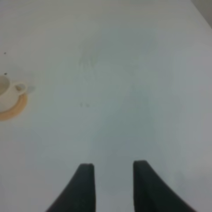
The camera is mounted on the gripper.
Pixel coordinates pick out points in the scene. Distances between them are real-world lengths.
### How much is the distance from the point at column 18, row 58 to the point at column 57, row 120?
about 18.9 cm

### Let me know the depth of the point at column 18, row 58.
about 56.2 cm

### Which is the more faraway one, the point at column 57, row 120 or the point at column 102, row 59?
the point at column 102, row 59

### What distance separates the point at column 69, row 40 from the camera?
about 59.2 cm

### Quick check: how far is the point at column 167, row 83 from the point at column 39, row 85?
about 24.0 cm

### How far is the point at column 167, row 83 from me, looking through this camera?
about 49.9 cm

### Estimate how far from the lens the point at column 39, row 85 is.
about 51.2 cm

### Tell me the distance between the camera and the point at column 86, row 111.
about 46.7 cm

